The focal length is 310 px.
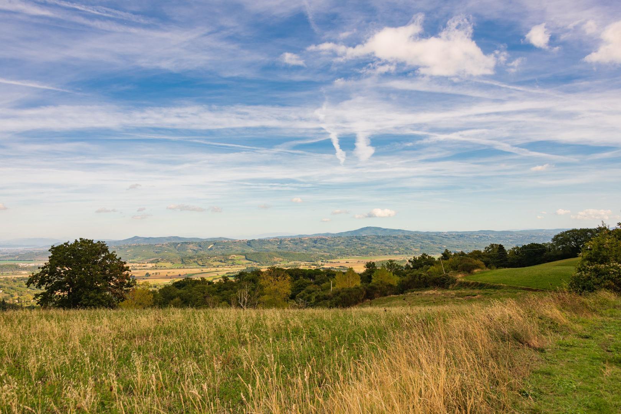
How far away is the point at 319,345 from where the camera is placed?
882 centimetres

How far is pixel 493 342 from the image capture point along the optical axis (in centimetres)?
826

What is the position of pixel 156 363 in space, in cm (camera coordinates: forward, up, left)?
(637, -325, 321)

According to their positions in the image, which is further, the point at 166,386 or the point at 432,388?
the point at 166,386

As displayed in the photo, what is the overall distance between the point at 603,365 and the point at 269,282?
58843mm

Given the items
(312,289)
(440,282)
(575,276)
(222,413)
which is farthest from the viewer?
(312,289)

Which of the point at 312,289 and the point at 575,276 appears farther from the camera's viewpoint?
the point at 312,289

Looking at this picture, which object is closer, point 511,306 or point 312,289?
point 511,306

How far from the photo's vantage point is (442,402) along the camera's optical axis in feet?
15.0

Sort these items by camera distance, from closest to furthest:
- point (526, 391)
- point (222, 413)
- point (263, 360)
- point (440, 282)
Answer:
1. point (222, 413)
2. point (526, 391)
3. point (263, 360)
4. point (440, 282)

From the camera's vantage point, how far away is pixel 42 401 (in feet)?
16.1

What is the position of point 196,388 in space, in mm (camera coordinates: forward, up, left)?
(5441, -3229, 2022)

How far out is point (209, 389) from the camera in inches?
225

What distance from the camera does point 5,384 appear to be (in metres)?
4.58

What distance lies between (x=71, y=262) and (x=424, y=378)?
28.3 meters

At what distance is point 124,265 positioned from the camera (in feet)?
91.3

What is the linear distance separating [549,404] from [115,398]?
24.4ft

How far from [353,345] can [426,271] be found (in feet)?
210

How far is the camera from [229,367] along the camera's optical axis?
22.6ft

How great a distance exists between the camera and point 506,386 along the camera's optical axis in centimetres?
580

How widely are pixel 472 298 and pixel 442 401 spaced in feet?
122

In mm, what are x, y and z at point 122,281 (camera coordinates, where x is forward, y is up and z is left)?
(26234, -6395, 16094)

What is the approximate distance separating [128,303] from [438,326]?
44.5m
